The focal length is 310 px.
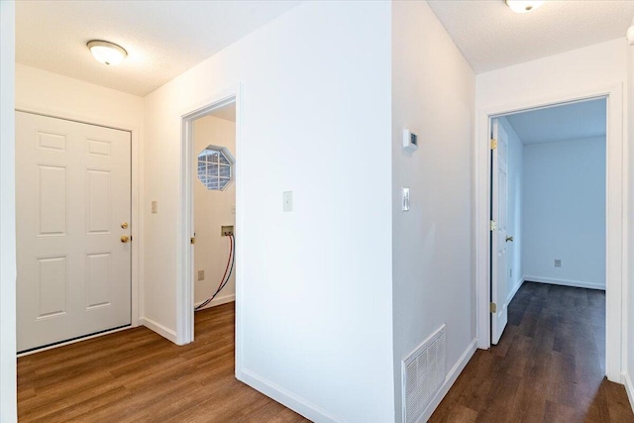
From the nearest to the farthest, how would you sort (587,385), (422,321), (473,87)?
(422,321), (587,385), (473,87)

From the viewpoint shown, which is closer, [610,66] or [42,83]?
[610,66]

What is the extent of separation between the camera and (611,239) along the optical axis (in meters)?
2.19

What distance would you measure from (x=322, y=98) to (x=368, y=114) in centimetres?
33

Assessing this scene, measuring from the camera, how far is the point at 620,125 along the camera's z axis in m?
2.15

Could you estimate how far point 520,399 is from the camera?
196 centimetres

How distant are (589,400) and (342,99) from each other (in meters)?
2.38

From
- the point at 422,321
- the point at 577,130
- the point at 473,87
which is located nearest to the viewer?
the point at 422,321

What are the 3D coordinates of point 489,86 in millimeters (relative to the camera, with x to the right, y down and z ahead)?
(1461, -1055, 2645)

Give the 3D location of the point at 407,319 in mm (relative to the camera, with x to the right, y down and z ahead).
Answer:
(463, 551, 1598)

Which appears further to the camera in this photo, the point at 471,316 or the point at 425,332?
the point at 471,316

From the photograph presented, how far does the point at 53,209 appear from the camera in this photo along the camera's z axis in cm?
274

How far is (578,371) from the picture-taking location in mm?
2291

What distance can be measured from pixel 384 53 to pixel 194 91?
1.80 meters

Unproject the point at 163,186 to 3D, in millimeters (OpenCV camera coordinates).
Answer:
(-1459, -236, 2982)

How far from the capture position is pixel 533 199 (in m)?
5.32

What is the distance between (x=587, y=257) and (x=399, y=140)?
5.17 m

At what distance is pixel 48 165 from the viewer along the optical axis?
8.87 ft

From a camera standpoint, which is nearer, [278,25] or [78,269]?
[278,25]

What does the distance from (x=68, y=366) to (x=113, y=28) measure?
2.49 metres

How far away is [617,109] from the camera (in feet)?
7.04

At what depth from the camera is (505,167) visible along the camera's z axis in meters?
3.20

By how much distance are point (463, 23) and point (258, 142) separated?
58.9 inches
